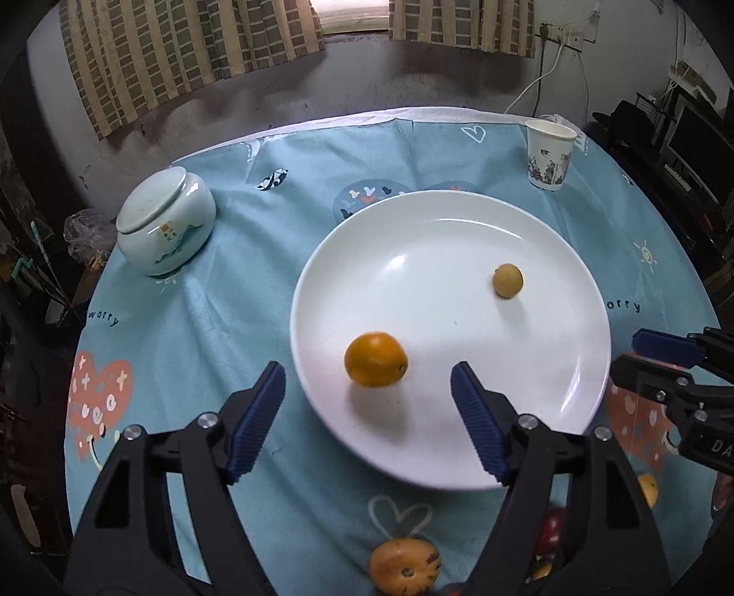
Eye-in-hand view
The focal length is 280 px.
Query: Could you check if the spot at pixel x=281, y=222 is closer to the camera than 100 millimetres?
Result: No
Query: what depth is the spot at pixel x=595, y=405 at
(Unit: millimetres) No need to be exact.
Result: 134 millimetres
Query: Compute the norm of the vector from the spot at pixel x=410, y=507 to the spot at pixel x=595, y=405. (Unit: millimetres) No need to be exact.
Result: 143 millimetres
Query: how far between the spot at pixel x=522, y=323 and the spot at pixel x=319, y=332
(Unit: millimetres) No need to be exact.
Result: 162 millimetres
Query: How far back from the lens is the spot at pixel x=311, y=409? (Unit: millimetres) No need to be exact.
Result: 187 millimetres
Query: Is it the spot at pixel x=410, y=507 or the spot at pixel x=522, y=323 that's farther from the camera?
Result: The spot at pixel x=522, y=323
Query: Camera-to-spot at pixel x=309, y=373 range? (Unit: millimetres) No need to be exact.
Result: 174 millimetres
